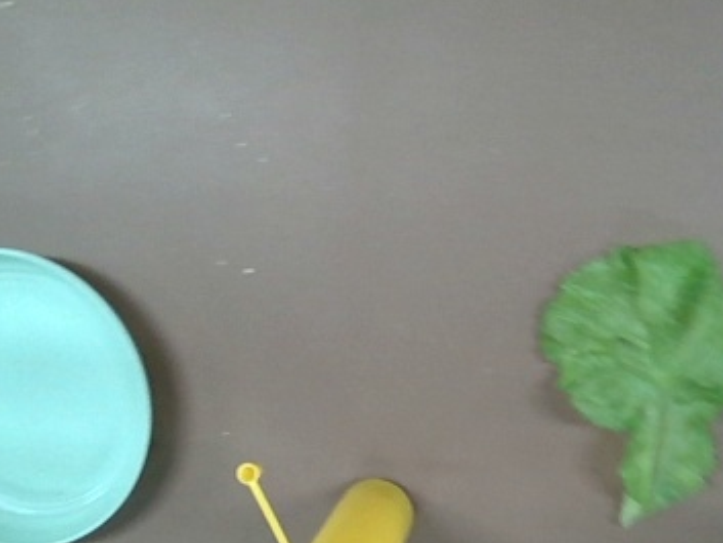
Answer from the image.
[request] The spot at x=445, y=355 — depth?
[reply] About 19 in
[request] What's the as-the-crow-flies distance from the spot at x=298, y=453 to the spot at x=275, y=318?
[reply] About 3 in
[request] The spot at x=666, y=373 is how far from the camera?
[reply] About 17 in
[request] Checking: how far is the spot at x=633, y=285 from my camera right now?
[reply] About 18 in
